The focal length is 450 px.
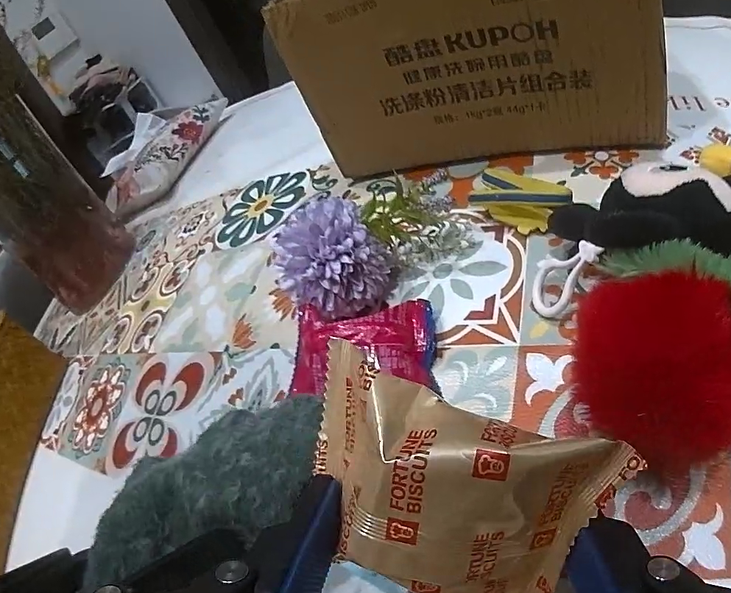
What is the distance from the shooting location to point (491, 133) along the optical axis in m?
0.275

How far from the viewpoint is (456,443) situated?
0.282ft

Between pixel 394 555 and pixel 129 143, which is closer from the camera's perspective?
pixel 394 555

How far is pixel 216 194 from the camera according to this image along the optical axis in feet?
1.504

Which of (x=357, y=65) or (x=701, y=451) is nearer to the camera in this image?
(x=701, y=451)

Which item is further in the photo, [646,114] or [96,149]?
[96,149]

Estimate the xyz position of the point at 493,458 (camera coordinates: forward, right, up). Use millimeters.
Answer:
(81, 24, -31)

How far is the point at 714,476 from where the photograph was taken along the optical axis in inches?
4.73

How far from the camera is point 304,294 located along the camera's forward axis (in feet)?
0.742

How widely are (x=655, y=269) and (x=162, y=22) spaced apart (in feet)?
6.198

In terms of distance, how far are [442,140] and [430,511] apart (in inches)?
10.11

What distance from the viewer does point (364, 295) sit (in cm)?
22.9

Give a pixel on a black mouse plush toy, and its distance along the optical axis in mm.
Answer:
(681, 203), 138 mm

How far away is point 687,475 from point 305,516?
0.137 metres

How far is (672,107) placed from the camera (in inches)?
10.50

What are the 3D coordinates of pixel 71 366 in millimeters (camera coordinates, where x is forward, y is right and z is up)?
(393, -307, -56)

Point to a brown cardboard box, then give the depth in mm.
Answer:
(482, 56), 232 mm

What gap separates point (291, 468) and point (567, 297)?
13.3 centimetres

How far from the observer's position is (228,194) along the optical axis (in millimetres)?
440
